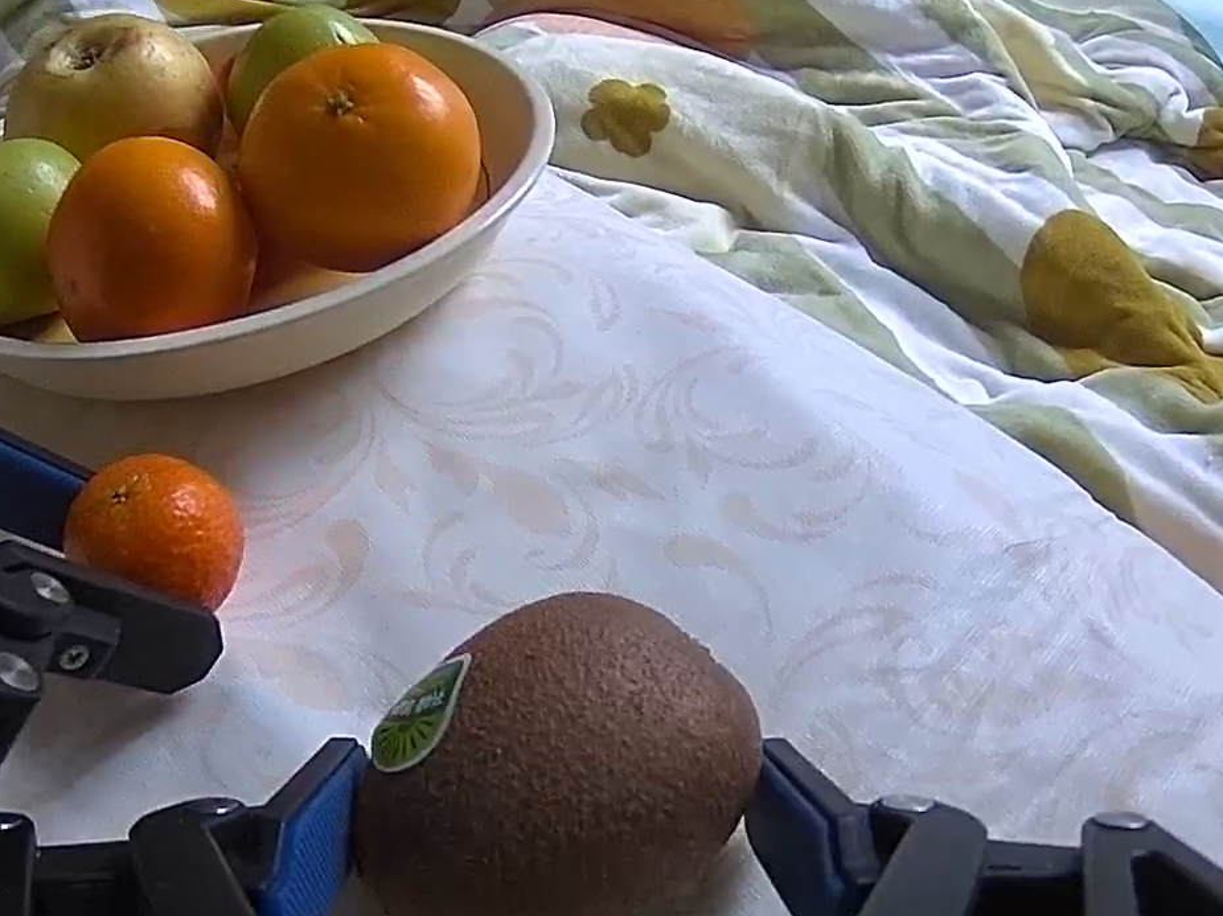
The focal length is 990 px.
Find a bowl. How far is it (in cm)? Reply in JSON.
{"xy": [291, 335], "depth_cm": 20.5}
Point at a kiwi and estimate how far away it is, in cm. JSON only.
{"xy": [586, 776], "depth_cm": 11.4}
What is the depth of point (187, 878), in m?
0.08
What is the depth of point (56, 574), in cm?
13.7
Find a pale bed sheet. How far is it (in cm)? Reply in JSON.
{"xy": [607, 413], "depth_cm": 22.8}
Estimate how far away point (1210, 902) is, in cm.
6.8
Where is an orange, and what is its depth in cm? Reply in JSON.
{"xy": [357, 156], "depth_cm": 20.0}
